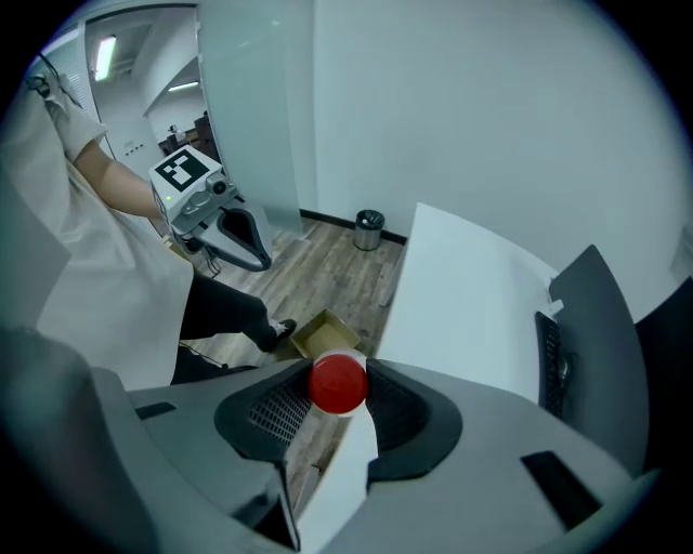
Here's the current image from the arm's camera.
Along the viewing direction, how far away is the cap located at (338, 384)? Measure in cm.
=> 8.7 centimetres
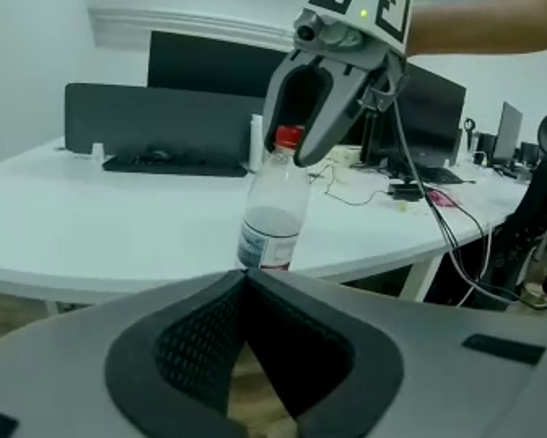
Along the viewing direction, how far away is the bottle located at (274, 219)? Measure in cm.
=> 24.8 centimetres
